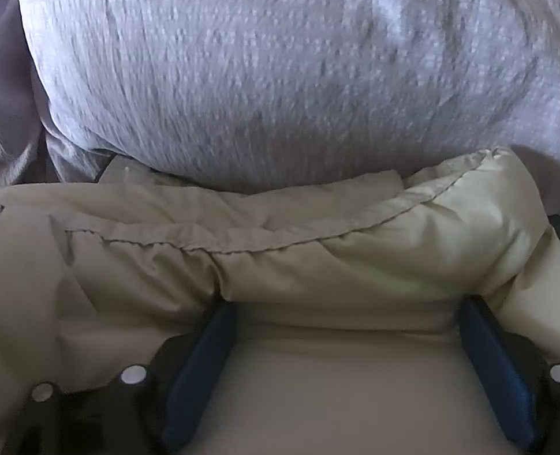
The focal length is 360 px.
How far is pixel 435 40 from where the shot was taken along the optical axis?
89 mm

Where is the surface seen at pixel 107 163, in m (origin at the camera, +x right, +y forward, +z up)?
(-0.094, 0.174, 0.033)

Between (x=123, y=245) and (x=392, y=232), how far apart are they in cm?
8.3

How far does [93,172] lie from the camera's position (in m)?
0.184

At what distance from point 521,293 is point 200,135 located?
126 millimetres

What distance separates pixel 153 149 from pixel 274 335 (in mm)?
91

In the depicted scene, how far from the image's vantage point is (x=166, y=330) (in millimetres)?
107

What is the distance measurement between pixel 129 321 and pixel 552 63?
169 millimetres

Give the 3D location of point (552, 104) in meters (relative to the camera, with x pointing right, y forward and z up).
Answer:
(0.099, 0.097, 0.046)

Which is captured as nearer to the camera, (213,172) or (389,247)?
(389,247)

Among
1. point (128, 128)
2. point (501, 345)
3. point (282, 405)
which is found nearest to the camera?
point (501, 345)

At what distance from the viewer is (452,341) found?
103 millimetres

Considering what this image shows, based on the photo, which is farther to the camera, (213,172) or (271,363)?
(213,172)

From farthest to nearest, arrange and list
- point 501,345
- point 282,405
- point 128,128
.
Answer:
1. point 128,128
2. point 282,405
3. point 501,345

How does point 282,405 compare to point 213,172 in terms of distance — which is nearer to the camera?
point 282,405

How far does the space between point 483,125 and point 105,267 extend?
14.0cm

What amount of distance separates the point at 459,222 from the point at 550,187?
0.275ft

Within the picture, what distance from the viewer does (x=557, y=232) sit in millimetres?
153

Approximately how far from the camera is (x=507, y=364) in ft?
0.222

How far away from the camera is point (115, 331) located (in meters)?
0.101

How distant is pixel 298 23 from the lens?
0.091 metres

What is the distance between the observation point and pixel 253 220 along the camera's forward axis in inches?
4.66

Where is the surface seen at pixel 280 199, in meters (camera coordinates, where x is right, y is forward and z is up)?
(0.000, 0.124, 0.010)
